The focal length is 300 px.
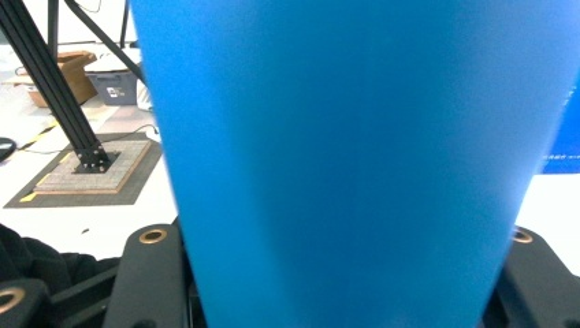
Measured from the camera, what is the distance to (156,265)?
73 millimetres

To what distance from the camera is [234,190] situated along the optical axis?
5.1cm

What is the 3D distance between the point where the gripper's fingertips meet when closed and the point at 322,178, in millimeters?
64

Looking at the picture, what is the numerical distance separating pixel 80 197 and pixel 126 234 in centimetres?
39.2

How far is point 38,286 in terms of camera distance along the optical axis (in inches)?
2.72

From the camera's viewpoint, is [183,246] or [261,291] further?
[183,246]

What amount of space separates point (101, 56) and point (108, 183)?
4.546ft

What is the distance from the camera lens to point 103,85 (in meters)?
2.06

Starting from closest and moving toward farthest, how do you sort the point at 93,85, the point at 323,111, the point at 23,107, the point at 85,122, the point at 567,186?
the point at 323,111 → the point at 567,186 → the point at 85,122 → the point at 93,85 → the point at 23,107

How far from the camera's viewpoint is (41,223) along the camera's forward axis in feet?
4.07

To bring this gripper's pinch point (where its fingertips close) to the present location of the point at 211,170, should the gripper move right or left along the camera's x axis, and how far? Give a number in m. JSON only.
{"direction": "left", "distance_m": 0.022}

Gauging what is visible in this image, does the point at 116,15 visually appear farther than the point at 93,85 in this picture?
Yes

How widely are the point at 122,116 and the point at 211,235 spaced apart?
225.6cm

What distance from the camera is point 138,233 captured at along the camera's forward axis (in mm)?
85

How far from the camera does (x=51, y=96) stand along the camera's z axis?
126.0cm

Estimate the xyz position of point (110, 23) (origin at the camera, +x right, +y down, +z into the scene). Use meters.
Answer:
(-1.576, -1.230, 2.593)

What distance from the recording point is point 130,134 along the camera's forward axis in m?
1.80

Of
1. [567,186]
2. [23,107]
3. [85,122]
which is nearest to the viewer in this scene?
[567,186]

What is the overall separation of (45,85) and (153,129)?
25.37 inches

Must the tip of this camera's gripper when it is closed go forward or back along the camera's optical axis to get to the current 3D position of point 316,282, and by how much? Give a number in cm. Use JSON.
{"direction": "back", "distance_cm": 5.4}

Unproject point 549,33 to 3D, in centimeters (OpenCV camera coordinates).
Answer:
(3.5, -1.7, 3.9)

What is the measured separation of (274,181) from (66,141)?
7.191ft

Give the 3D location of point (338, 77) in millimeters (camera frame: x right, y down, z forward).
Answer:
(7, -12, 42)

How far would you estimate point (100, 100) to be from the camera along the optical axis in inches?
88.25

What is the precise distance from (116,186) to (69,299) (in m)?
1.54

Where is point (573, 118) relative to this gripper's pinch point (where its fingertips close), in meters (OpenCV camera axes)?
(0.291, -0.055, 0.200)

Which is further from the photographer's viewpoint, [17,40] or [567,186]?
[17,40]
